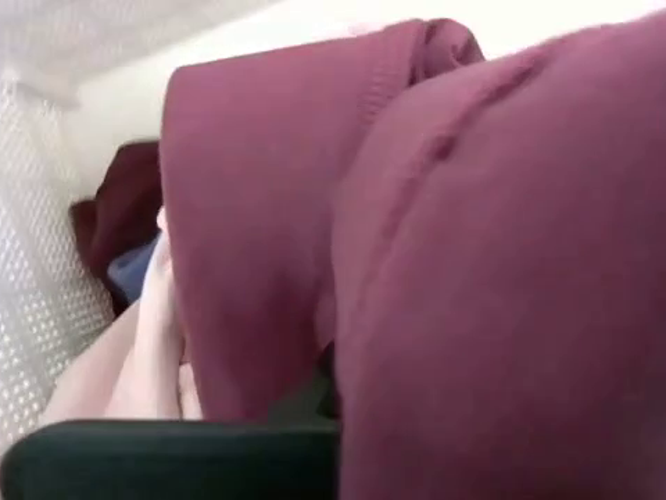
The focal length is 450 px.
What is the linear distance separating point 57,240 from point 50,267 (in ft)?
0.041

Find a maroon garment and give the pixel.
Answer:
(516, 250)

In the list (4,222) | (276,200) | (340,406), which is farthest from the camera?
(4,222)

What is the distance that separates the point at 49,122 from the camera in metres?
0.183

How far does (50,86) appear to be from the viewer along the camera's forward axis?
0.184 metres

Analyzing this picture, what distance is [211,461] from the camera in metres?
0.035

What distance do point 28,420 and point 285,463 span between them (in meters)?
0.133

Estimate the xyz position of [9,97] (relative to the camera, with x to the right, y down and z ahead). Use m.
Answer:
(-0.121, -0.057, 0.168)

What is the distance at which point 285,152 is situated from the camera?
9.5cm

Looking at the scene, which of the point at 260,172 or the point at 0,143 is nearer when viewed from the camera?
the point at 260,172

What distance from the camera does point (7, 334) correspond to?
0.135m

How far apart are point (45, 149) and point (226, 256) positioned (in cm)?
12.6

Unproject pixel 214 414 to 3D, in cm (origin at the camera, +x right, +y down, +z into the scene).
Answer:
(-2.8, 3.8, 10.4)

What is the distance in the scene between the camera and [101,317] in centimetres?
17.7

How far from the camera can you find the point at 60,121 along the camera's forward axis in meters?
0.189

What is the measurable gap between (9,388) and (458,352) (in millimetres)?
137

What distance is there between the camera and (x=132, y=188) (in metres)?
0.171

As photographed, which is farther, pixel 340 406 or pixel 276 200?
pixel 276 200
